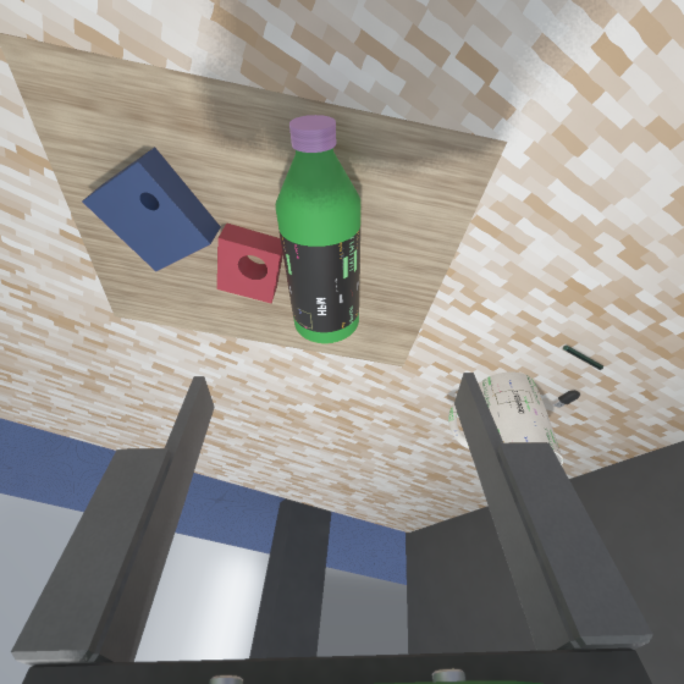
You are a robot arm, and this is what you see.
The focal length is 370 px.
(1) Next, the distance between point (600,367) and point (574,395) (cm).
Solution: 5.5
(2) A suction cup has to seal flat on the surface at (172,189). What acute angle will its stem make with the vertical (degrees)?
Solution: 89
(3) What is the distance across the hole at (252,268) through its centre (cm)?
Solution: 2.8
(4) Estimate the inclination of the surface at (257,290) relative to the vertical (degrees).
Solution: 90
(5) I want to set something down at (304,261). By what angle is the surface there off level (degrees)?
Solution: 16
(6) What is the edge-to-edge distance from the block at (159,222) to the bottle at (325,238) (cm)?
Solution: 6.5
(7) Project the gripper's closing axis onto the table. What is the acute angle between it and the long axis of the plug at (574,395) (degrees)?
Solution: 68
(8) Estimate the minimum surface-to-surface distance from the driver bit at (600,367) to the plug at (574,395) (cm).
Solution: 4.5
